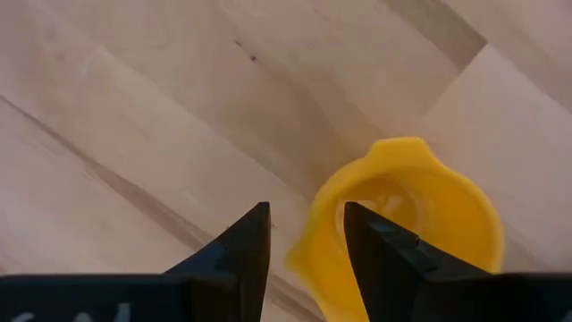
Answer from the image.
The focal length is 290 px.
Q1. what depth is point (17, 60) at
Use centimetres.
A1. 12.5 centimetres, roughly.

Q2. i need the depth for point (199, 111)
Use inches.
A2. Estimated at 4.9 inches.

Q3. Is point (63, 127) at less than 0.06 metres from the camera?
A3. No

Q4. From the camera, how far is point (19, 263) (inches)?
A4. 6.0 inches, roughly.

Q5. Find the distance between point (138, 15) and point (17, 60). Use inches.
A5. About 2.4 inches.

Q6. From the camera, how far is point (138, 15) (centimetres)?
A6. The camera is 11.6 centimetres from point (138, 15).

